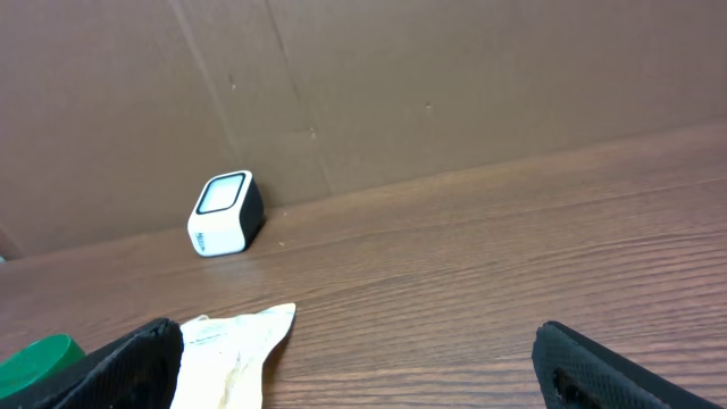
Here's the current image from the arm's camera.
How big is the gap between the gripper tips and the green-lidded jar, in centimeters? 33.7 cm
